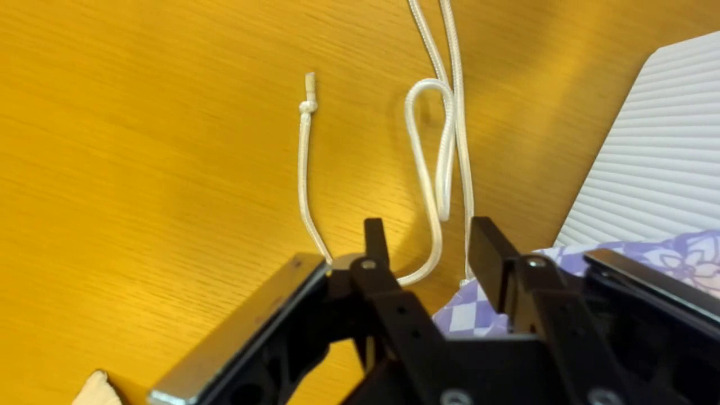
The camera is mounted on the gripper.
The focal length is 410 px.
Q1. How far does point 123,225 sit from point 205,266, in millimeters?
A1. roughly 67 millimeters

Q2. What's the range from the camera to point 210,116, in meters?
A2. roughly 0.293 meters

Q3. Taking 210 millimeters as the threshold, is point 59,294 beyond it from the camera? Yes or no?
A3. yes

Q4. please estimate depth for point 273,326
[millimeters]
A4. roughly 97 millimeters

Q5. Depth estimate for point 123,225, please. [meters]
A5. roughly 0.307 meters

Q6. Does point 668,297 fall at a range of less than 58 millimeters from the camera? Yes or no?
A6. no

